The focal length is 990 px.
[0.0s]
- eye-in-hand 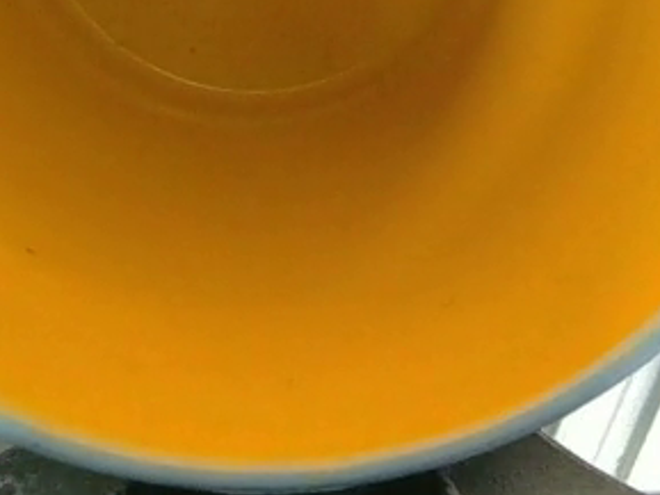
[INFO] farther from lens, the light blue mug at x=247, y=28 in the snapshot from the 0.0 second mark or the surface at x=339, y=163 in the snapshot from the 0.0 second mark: the light blue mug at x=247, y=28 in the snapshot from the 0.0 second mark
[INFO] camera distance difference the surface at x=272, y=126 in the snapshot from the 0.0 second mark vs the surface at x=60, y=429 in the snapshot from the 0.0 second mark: 7.9 cm
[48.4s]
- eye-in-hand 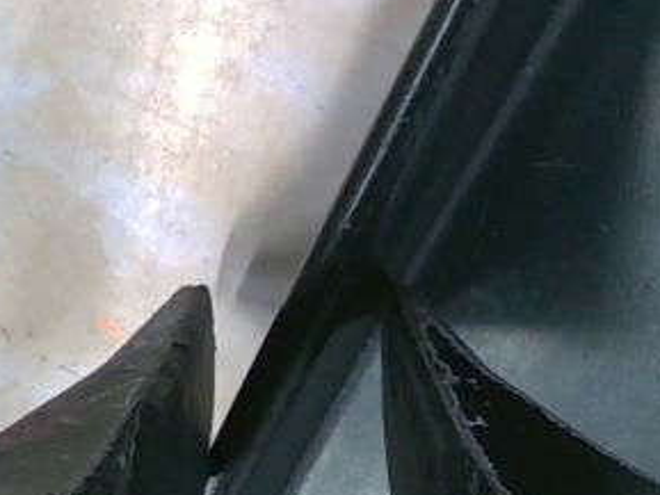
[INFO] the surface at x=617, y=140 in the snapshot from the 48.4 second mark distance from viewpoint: 12.7 cm
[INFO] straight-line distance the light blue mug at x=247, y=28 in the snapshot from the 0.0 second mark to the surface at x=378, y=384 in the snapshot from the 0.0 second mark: 9.6 cm
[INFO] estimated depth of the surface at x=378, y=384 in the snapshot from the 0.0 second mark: 8.6 cm
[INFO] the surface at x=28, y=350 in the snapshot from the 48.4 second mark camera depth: 17.2 cm
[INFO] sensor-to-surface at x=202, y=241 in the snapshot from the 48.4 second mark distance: 15.5 cm
